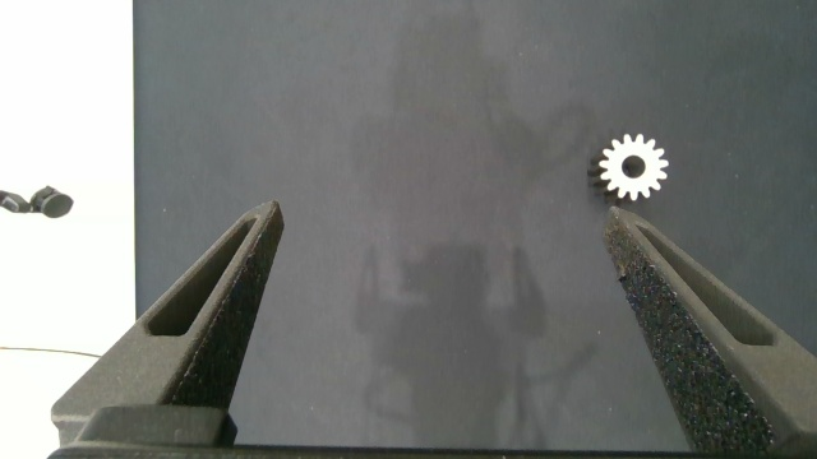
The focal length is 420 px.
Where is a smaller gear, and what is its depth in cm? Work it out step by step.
Position in the image: (628, 172)
Opposite edges: (605, 193), (654, 148)
Apparent size = √((654 − 605)² + (193 − 148)²) = 67 px
Real size ≈ 4.2 cm
Distance = focal length × real size ÷ apparent size = 420 × 4.2 ÷ 67 = 26.3 cm
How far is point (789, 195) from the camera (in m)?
0.274
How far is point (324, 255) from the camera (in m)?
0.311
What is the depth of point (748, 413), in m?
0.069
